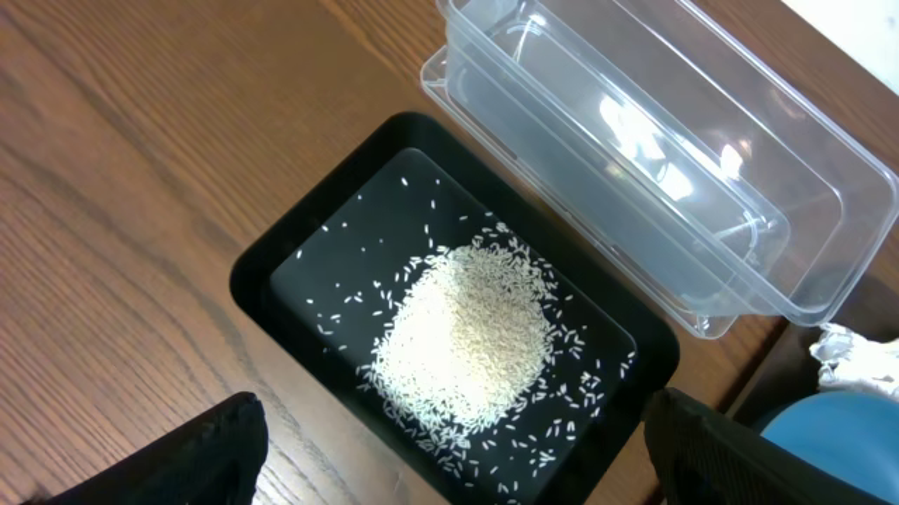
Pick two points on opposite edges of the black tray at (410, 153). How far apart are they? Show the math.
Physical size ≈ 28.3 cm
Opposite edges: (312, 190), (610, 461)
Apparent size = √((610 - 312)² + (461 - 190)²) = 403 px
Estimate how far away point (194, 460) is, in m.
0.075
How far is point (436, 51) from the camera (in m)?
0.397
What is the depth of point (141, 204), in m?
0.337
